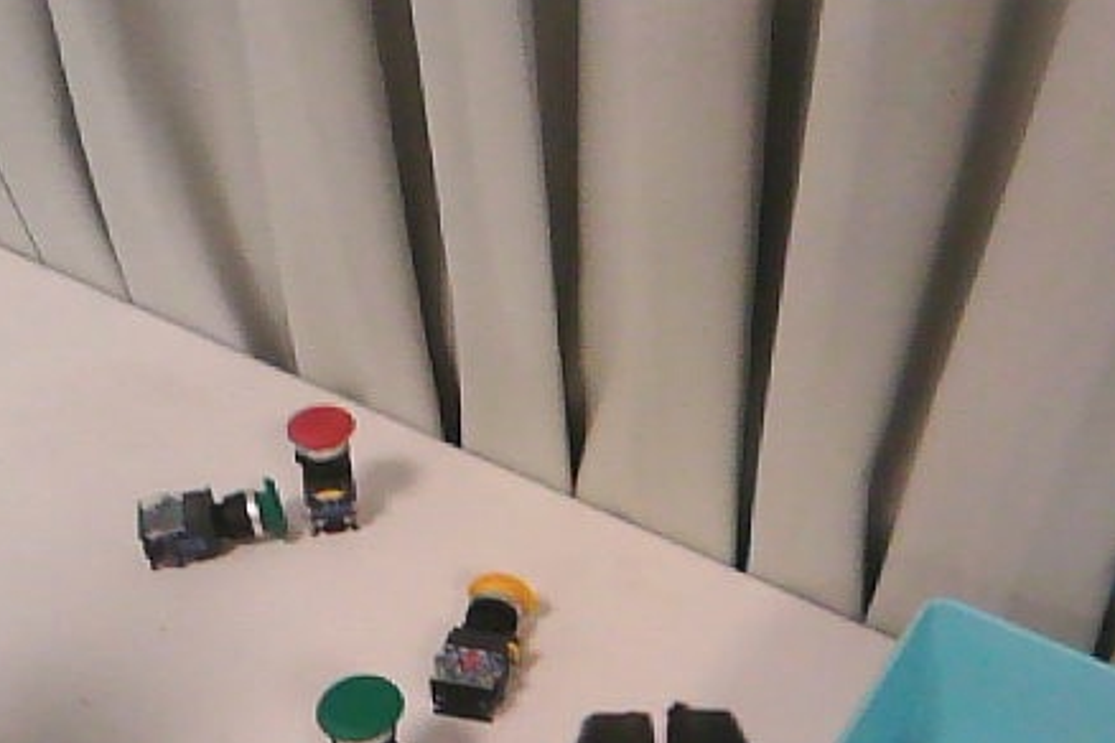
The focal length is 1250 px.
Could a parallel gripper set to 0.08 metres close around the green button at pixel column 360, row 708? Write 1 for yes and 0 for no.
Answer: 1
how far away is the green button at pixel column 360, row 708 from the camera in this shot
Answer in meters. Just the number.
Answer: 0.572
